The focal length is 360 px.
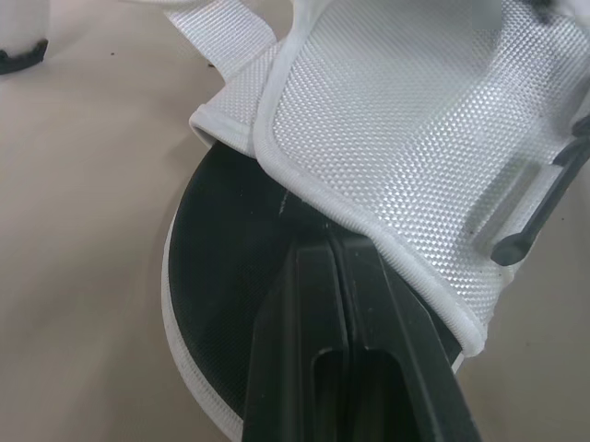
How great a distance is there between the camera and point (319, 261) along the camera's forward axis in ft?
0.23

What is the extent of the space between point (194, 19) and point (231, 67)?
0.03m

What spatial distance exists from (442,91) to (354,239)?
5.7cm

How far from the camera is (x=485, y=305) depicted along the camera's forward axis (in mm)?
91

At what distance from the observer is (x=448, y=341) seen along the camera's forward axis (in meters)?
0.08

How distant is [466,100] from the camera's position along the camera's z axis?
0.10 meters

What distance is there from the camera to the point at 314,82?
0.11m

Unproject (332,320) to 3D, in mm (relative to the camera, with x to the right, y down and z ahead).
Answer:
(6, 16, 59)

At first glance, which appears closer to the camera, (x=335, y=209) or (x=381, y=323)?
(x=381, y=323)

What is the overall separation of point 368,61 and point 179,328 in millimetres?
93

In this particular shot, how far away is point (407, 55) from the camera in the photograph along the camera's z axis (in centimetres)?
10.7

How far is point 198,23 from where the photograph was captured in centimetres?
14.0

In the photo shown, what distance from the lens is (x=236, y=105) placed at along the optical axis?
0.11m

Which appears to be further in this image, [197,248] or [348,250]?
[197,248]

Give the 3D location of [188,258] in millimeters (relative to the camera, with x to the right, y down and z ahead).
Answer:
(-29, 10, 98)

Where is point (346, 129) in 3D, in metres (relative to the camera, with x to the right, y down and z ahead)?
(0.014, -0.025, 0.100)

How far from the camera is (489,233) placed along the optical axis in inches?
3.73

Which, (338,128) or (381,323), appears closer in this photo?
(381,323)

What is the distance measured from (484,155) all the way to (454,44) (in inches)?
1.42

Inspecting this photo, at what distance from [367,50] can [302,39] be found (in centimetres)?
2.1

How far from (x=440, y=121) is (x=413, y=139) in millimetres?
10
